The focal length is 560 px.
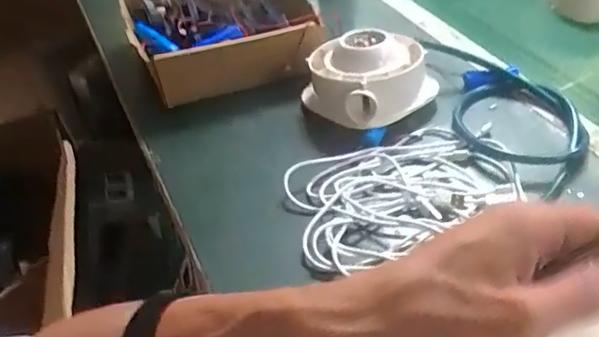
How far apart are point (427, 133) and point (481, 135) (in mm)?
60

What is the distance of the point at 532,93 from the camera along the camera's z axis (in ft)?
2.082

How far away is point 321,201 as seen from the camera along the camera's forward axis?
1.785 ft

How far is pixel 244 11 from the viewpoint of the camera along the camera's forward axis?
84.2 cm

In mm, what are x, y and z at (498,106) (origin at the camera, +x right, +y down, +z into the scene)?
(234, -73, 630)

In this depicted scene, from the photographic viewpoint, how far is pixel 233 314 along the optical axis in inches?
11.06

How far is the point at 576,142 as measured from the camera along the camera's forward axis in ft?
1.763

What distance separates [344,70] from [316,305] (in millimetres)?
424

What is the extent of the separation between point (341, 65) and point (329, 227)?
21.4cm

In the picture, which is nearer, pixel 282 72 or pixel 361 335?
pixel 361 335

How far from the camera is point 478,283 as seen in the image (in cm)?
22.1

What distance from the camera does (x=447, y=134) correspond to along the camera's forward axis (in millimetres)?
605

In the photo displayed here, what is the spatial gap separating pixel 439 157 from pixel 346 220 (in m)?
0.136

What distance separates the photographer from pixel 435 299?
0.735 feet

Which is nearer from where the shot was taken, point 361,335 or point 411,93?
point 361,335

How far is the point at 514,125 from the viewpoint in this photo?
602 millimetres

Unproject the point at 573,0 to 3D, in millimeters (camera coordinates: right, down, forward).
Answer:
(410, -253, 782)

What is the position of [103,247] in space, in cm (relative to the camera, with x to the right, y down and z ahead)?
(-28.7, 11.8, 91.2)

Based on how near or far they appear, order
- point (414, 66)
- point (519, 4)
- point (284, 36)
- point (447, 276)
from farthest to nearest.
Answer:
point (519, 4), point (284, 36), point (414, 66), point (447, 276)

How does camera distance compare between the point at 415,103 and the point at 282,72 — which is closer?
the point at 415,103

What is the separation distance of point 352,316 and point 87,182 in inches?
29.01

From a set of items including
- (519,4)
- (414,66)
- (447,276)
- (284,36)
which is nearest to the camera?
(447,276)

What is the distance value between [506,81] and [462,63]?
59 millimetres
